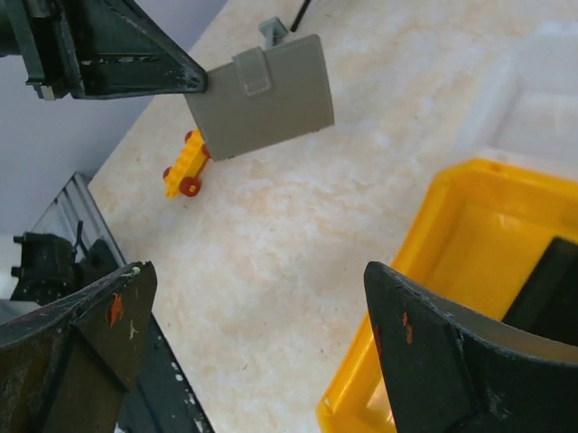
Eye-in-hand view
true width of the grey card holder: 6.9 cm
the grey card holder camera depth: 28.3 cm
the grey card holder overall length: 10.0 cm
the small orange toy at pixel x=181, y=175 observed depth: 55.4 cm
